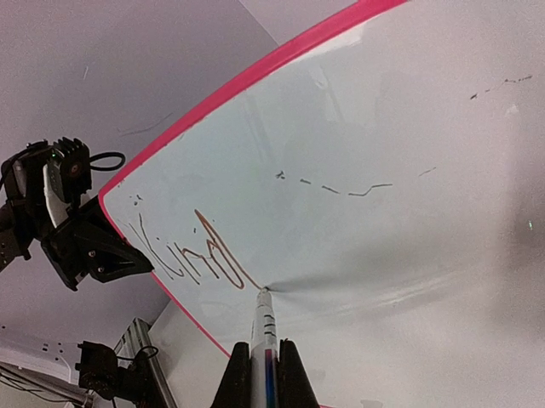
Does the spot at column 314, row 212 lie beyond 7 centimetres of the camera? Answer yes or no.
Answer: Yes.
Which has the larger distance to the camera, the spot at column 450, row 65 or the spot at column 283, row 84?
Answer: The spot at column 283, row 84.
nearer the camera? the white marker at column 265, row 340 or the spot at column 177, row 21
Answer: The white marker at column 265, row 340.
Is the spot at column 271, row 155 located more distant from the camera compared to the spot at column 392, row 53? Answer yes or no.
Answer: Yes.
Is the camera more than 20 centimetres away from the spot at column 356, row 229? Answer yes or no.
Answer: No.
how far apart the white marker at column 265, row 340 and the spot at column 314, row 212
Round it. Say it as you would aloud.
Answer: Five centimetres.
